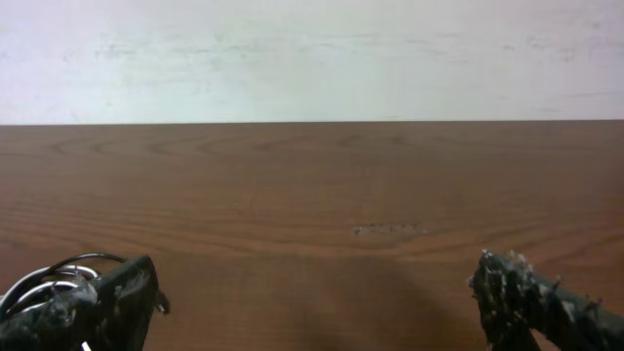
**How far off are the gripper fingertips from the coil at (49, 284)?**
roughly 31.4 cm

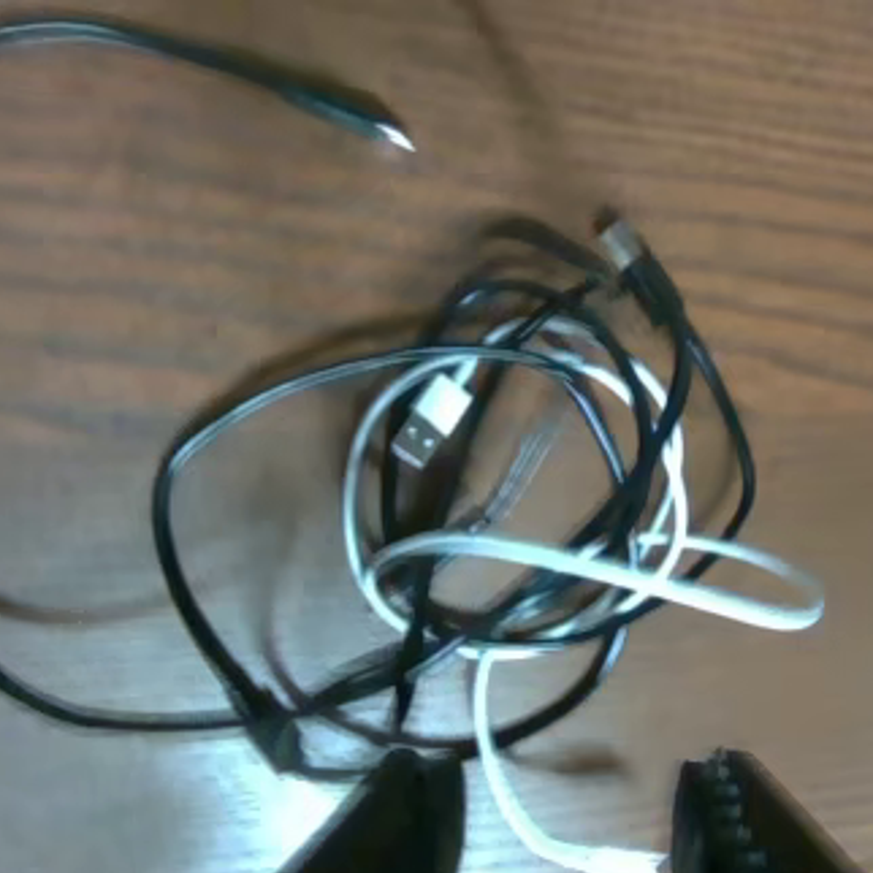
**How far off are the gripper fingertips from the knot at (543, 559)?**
roughly 17.8 cm

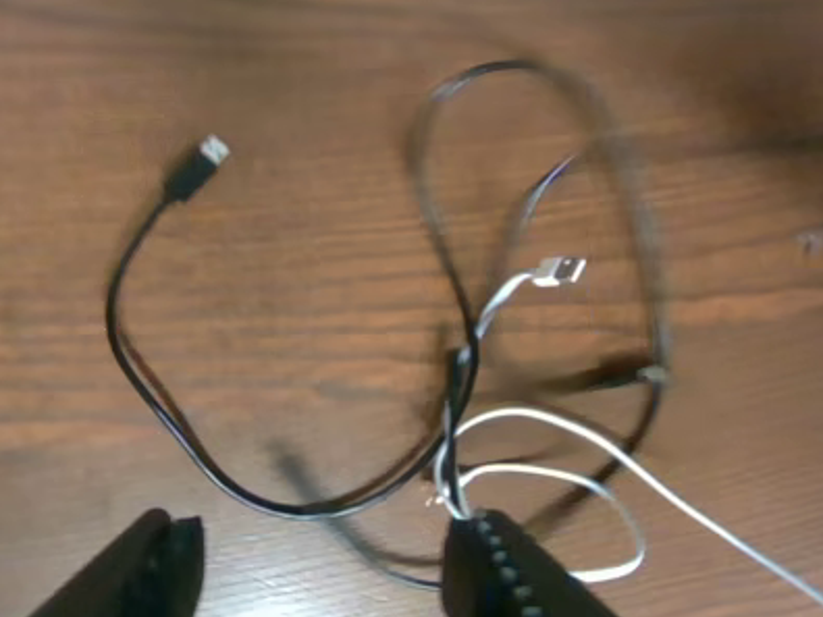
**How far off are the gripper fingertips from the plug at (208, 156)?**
roughly 28.6 cm

